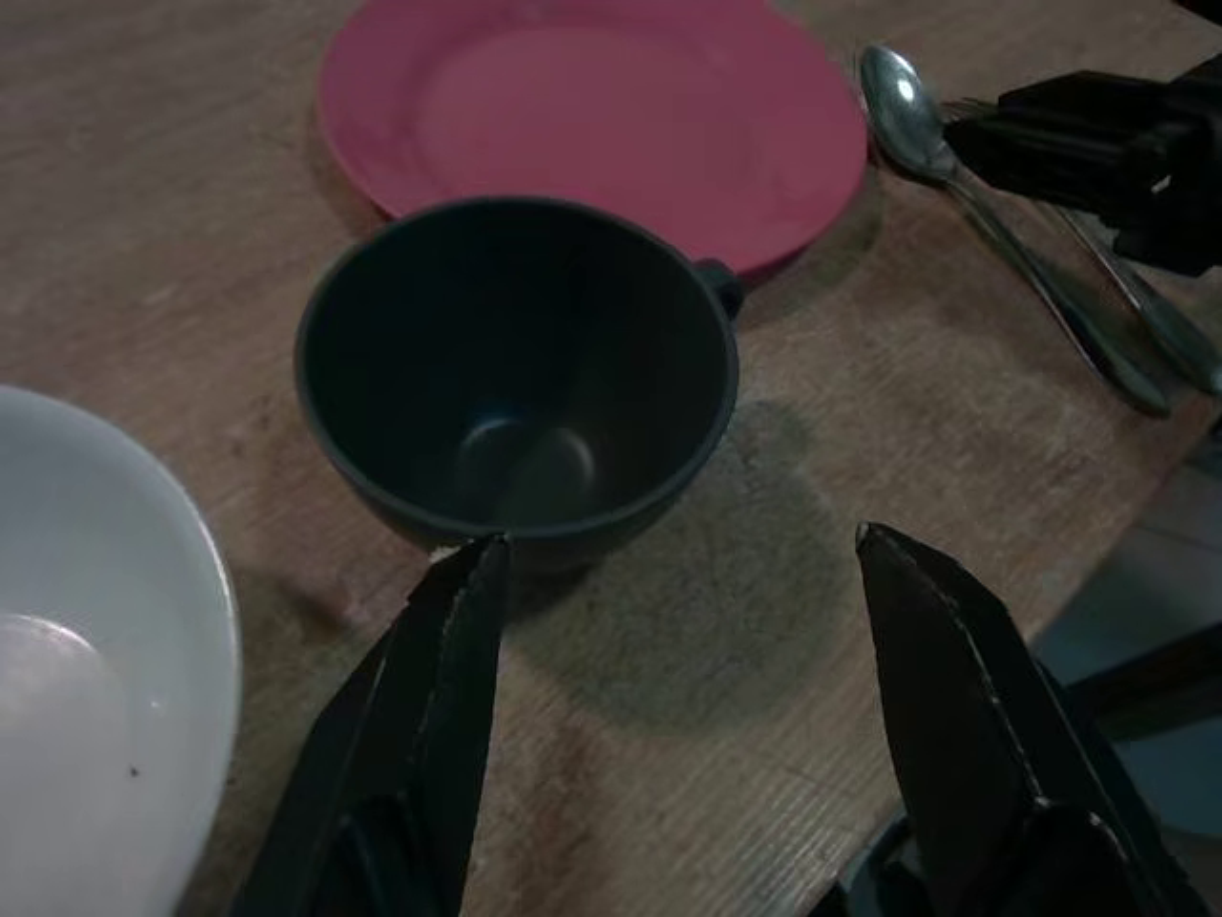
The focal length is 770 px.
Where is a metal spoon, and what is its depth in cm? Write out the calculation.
Position in the image: (905, 119)
Edge pixels: (859, 59), (1107, 381)
Size in pixels = √((1107 − 859)² + (381 − 59)²) = 406 px
Physical size ≈ 17.0 cm
Distance from the camera = focal length × physical size ÷ size in pixels = 770 × 17.0 ÷ 406 = 32.2 cm
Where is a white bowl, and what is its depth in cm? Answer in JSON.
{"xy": [121, 677], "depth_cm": 18.0}
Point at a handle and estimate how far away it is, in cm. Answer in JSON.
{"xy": [1104, 358], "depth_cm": 28.4}
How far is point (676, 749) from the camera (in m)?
0.194
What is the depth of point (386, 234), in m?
0.184
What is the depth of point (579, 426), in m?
0.229
